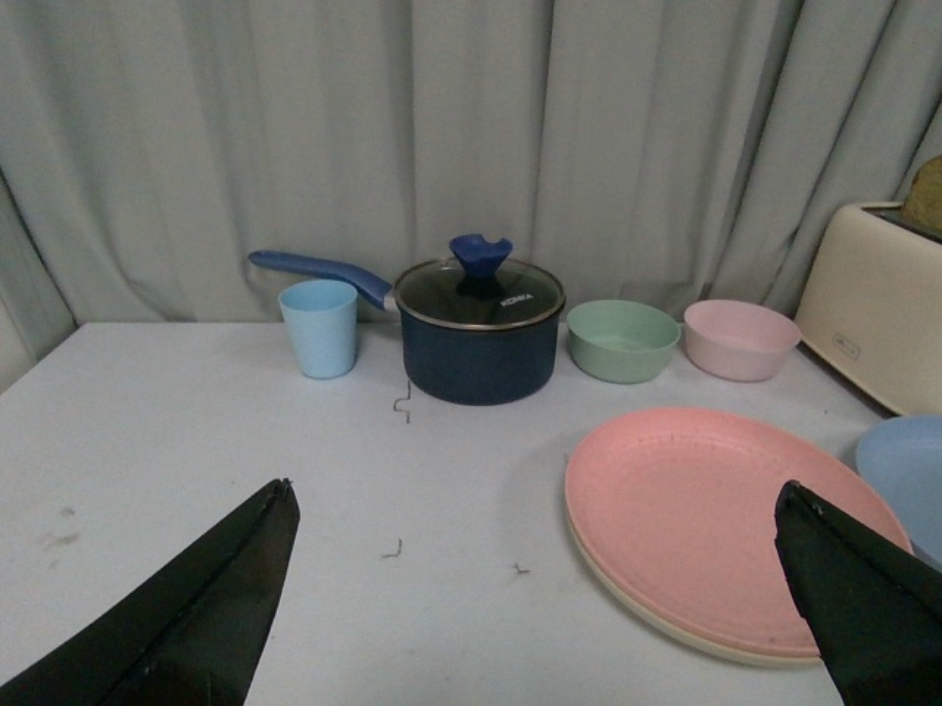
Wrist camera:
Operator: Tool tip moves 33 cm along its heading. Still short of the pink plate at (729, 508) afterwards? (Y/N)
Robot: N
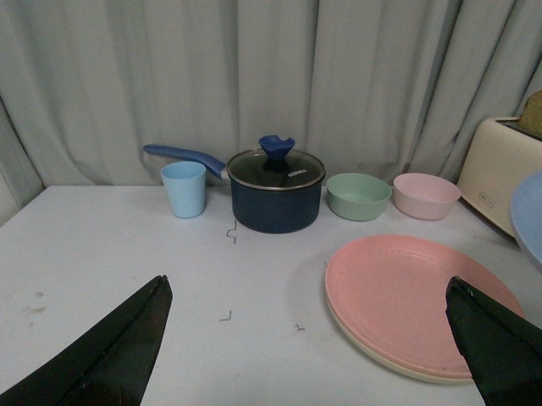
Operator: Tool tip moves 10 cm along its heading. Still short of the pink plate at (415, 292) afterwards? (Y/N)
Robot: Y
